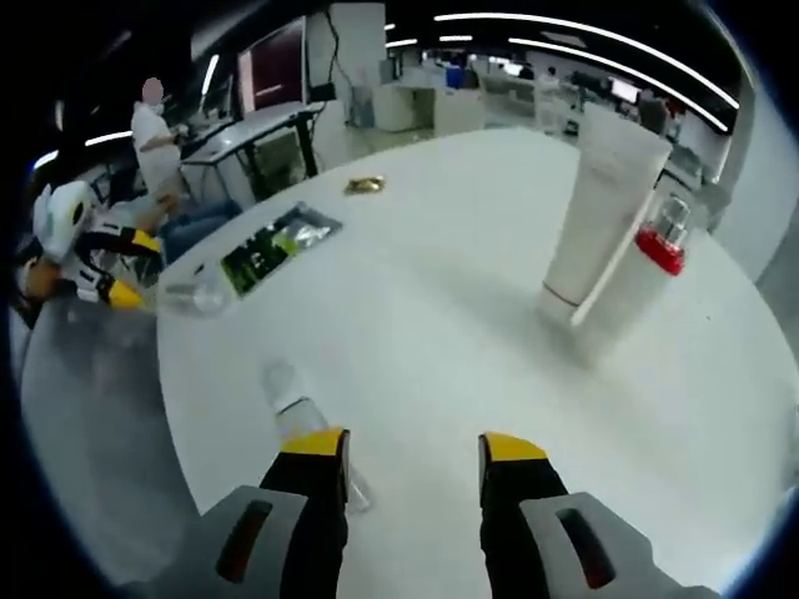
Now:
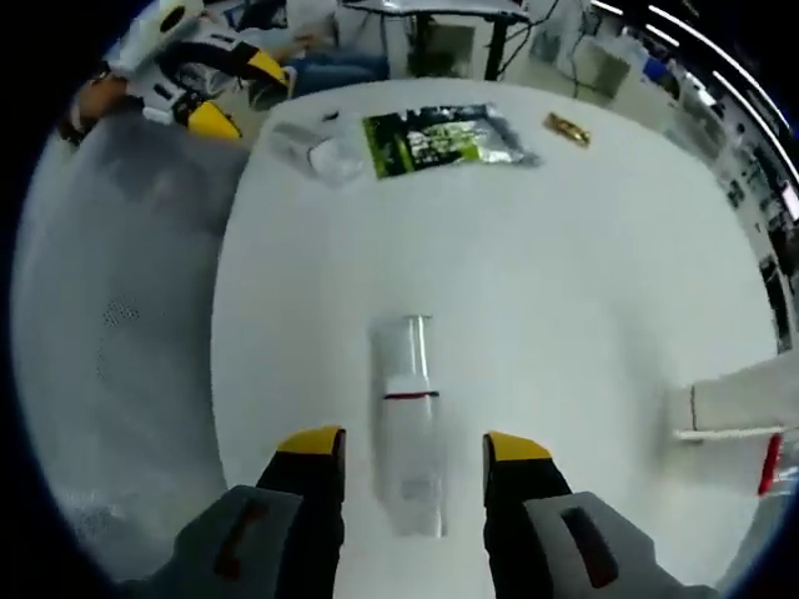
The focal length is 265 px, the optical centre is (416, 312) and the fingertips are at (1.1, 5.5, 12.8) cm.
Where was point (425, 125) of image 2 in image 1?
[259, 244]
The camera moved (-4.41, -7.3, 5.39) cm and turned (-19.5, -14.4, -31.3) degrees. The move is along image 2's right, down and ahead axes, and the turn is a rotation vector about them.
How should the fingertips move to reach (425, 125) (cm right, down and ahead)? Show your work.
In image 1: (259, 244)
Lens distortion: too large to triangulate
Depth ≈ 22.2 cm
Right of the camera ≈ 0.9 cm
Down from the camera ≈ -19.2 cm
From the fingertips = (right, down, depth) − fingertips = (0.9, -19.2, 22.2) − (1.1, 5.5, 12.8) = (-0.2, -24.7, 9.4) cm
If I closed now, would that point be between the fingertips? no
